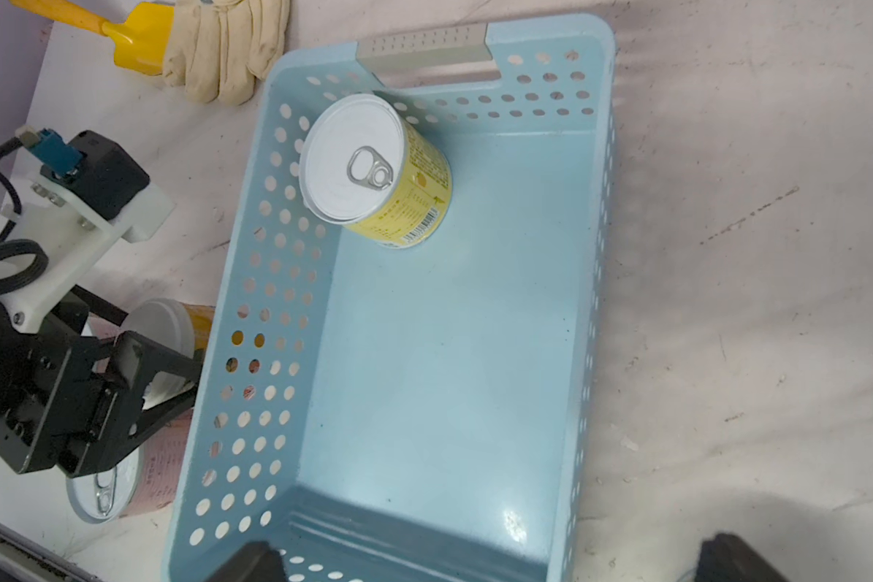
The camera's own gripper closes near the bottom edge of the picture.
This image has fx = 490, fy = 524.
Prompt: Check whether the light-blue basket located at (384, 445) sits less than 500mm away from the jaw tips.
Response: yes

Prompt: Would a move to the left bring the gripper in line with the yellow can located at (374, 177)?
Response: yes

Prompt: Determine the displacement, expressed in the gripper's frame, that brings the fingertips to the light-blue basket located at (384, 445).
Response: left: 67mm, then down: 140mm, then forward: 177mm

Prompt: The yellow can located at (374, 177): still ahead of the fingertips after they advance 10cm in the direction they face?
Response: yes

